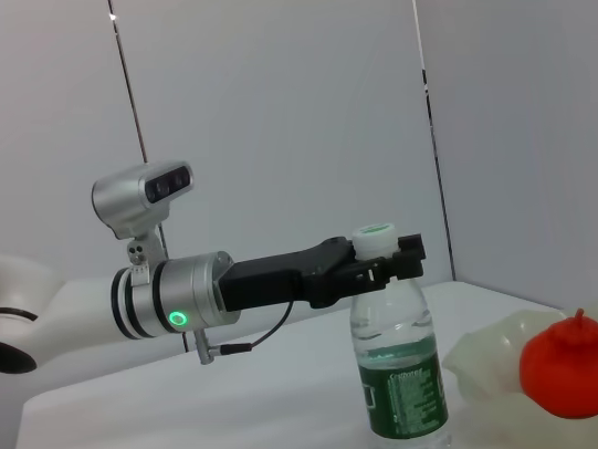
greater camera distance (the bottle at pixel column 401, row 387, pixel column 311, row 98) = pixel column 311, row 98
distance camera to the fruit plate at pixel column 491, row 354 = 56.8 centimeters
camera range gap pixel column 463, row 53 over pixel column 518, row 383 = 28.9 centimeters
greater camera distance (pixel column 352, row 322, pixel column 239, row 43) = pixel column 239, row 43
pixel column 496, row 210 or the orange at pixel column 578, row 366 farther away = pixel column 496, row 210
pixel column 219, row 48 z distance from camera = 85.4 centimeters
